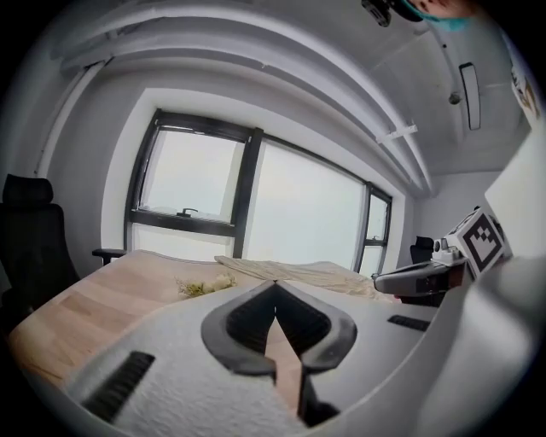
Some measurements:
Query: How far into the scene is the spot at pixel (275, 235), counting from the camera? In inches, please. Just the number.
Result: 47.5
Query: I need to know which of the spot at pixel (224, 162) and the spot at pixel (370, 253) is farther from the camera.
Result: spot at pixel (370, 253)
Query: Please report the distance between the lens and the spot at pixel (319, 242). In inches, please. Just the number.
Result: 55.6
